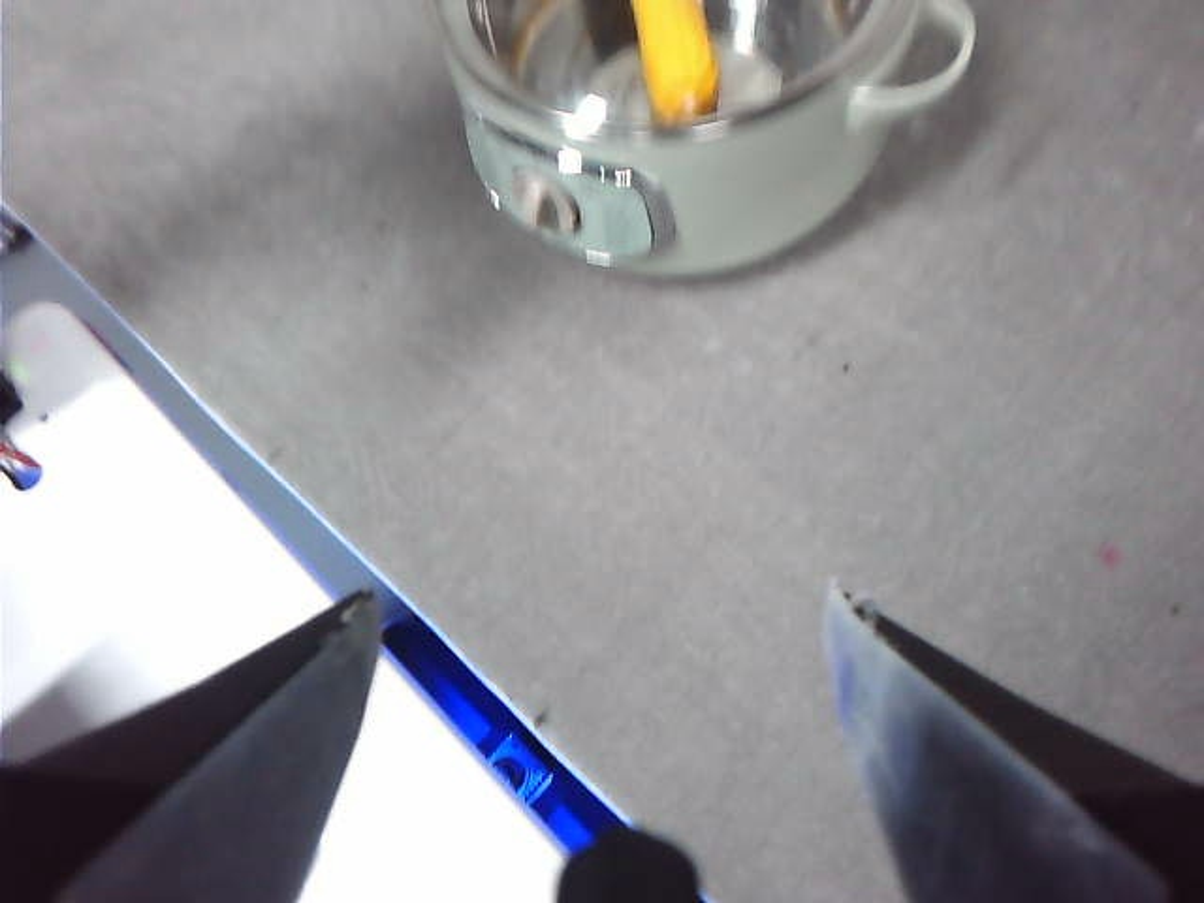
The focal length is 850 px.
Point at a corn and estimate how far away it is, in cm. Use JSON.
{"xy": [674, 55], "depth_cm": 44.1}
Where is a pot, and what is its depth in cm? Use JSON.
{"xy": [697, 177], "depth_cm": 39.3}
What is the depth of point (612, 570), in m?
0.45
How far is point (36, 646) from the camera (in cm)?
46.5
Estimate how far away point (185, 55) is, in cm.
60.1
